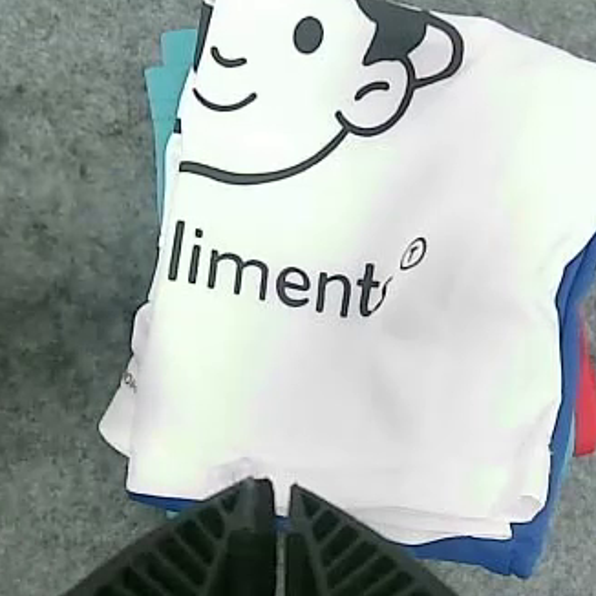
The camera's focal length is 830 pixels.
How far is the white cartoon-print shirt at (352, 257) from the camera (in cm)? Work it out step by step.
True span ≈ 13.7 cm
Edges: (160, 220), (583, 303)
Span in pixels = sqrt((583 - 160)^2 + (303 - 220)^2) = 431 px
Depth = focal length * true span / span in pixels = 830 * 13.7 / 431 = 26.4 cm
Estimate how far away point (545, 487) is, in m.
0.250
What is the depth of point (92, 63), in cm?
31.2
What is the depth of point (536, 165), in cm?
25.3
